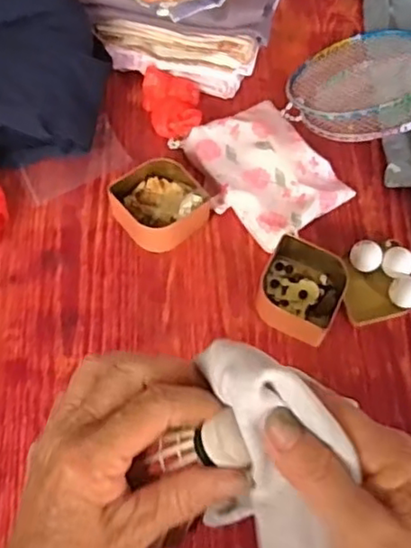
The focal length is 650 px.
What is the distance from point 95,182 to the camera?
35.15 inches

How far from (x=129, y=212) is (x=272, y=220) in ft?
0.609

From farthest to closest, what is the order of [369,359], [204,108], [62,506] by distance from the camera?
[204,108], [369,359], [62,506]

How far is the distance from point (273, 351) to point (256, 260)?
12.0 cm

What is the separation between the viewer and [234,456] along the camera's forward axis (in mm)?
286

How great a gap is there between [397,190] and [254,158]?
20.2cm

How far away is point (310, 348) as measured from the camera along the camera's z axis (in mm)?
814

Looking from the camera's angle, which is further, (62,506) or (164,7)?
(164,7)

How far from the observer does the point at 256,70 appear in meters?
0.984

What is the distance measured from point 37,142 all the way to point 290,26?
1.465ft

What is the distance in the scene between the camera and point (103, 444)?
278 mm

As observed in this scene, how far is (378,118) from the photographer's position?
87.3 centimetres

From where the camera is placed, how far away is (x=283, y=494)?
11.24 inches

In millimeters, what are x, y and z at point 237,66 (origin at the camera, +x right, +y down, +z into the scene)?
(45, -295, 913)

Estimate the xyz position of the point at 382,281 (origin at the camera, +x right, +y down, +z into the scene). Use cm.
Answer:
(22.6, 0.9, 83.7)

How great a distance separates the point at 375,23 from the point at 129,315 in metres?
0.608

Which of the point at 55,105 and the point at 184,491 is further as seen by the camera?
the point at 55,105

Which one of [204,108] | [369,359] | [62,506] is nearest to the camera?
[62,506]

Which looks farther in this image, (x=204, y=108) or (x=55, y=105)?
(x=204, y=108)

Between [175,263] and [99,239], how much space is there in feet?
0.348

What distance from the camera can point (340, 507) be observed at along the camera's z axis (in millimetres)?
264

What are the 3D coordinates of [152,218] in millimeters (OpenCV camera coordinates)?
(-68, -72, 839)

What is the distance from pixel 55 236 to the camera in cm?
85.8
